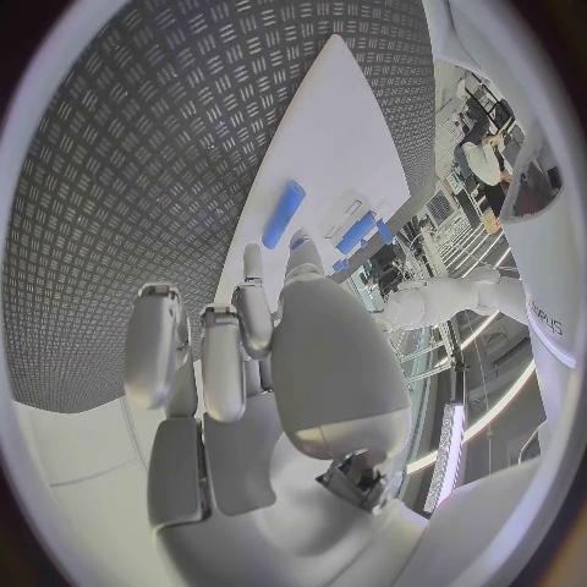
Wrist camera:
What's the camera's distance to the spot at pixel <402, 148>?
The depth is 0.147 meters.

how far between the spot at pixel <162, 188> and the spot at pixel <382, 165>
Somewhere around 0.217 meters.

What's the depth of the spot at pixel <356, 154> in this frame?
Depth: 0.126 meters.

